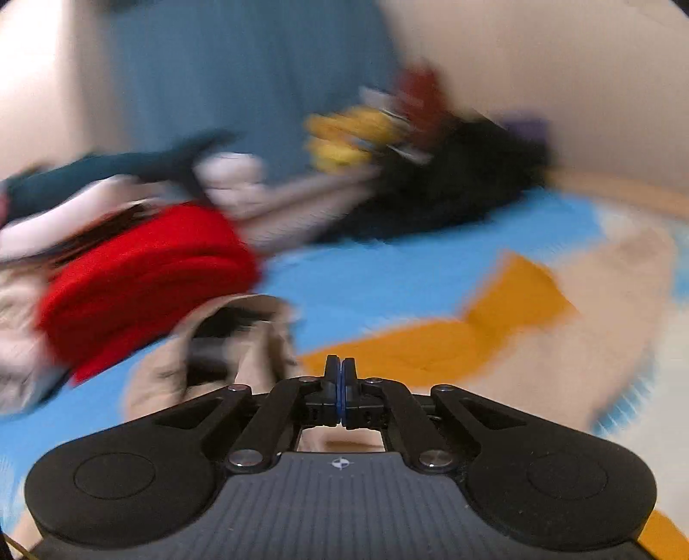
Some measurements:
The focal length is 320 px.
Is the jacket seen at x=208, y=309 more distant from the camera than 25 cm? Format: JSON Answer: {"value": true}
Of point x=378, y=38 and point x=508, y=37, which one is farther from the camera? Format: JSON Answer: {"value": "point x=378, y=38"}
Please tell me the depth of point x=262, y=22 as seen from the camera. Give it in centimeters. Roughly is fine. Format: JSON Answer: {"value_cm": 133}
